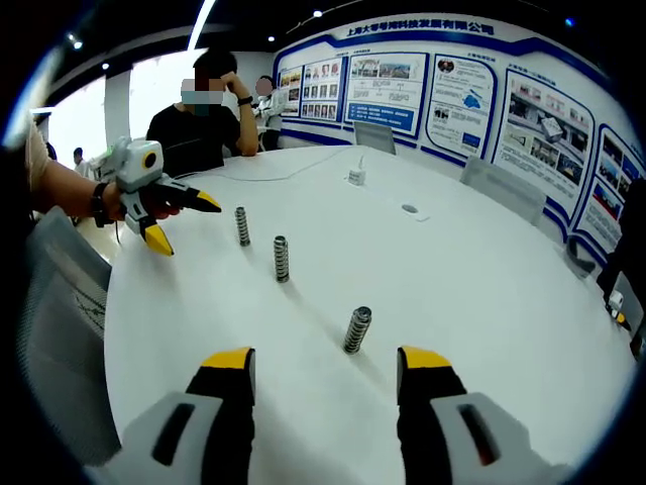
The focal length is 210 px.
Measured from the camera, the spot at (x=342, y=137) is 273.1 cm away.
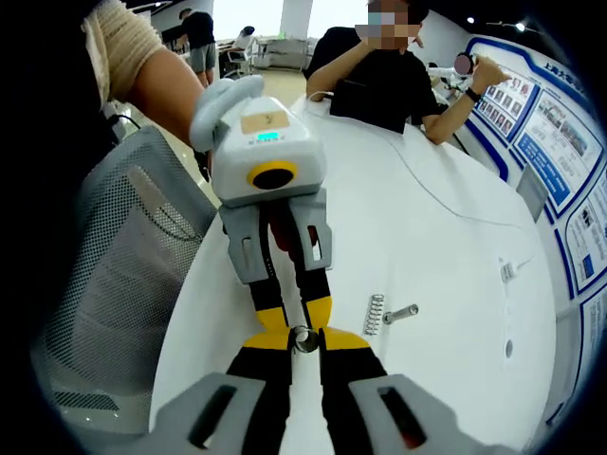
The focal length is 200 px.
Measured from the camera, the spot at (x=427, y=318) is 22.4 cm away.
